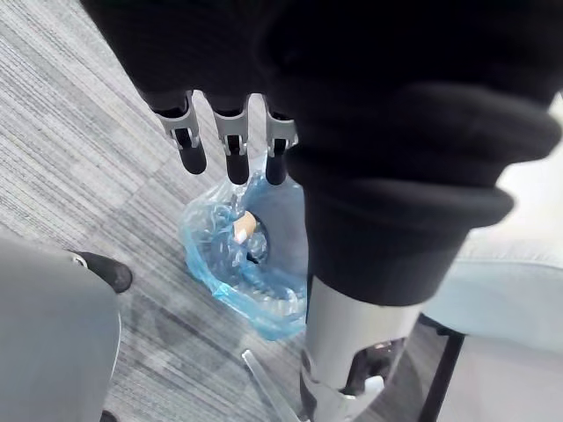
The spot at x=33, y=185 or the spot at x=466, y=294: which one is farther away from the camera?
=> The spot at x=466, y=294, I'd say.
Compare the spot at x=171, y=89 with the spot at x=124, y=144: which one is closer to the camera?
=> The spot at x=171, y=89.
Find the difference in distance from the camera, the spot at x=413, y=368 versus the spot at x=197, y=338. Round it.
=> Roughly 27 cm.
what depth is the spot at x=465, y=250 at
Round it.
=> Close to 47 cm.
